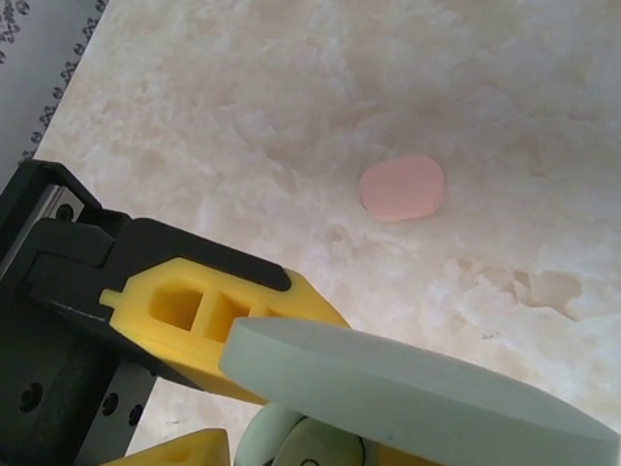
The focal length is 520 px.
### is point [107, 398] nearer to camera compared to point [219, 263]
nope

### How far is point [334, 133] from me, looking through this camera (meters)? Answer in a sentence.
Seen from the camera, point [334, 133] lies at a depth of 0.411 meters.

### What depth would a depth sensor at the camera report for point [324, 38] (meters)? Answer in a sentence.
The distance from the camera to point [324, 38] is 0.441 meters.

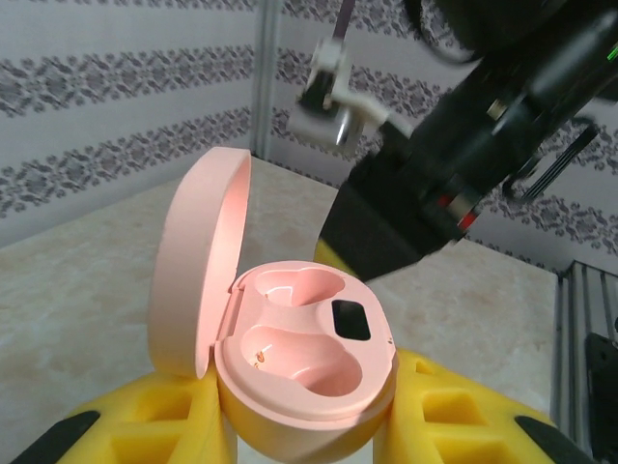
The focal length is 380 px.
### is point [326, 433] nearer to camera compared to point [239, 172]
yep

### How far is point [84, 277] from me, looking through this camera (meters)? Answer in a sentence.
Seen from the camera, point [84, 277] lies at a depth of 0.504 meters.

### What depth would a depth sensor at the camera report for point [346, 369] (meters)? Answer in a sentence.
The distance from the camera to point [346, 369] is 0.080 meters.

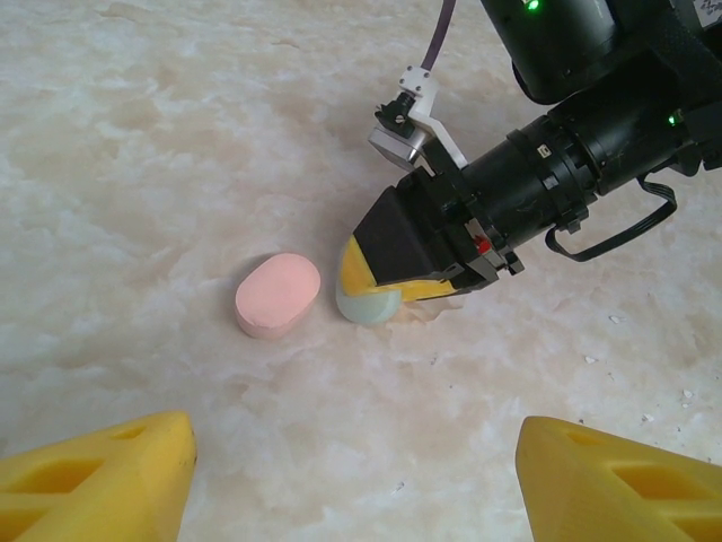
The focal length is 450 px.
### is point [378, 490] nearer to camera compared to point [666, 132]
nope

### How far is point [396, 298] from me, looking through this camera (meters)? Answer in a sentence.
Seen from the camera, point [396, 298] lies at a depth of 0.289 meters.

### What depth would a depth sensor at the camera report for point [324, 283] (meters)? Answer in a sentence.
The distance from the camera to point [324, 283] is 0.315 meters.

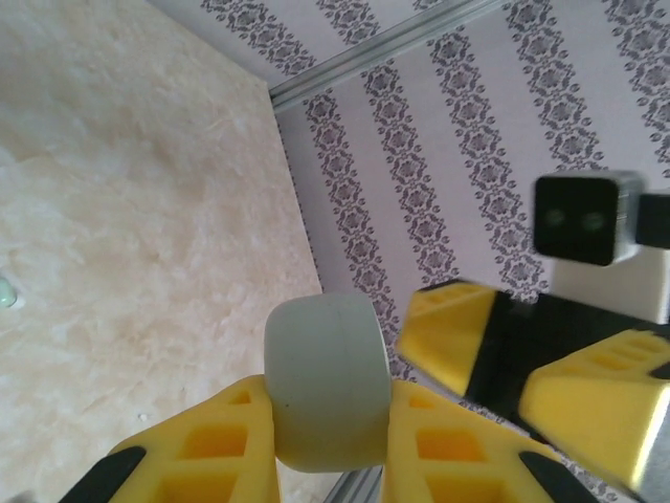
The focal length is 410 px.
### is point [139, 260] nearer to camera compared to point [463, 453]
nope

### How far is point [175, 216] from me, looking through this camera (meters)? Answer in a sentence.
Seen from the camera, point [175, 216] lies at a depth of 0.465 meters.

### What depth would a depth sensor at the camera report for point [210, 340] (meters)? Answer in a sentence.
The distance from the camera to point [210, 340] is 0.460 meters.

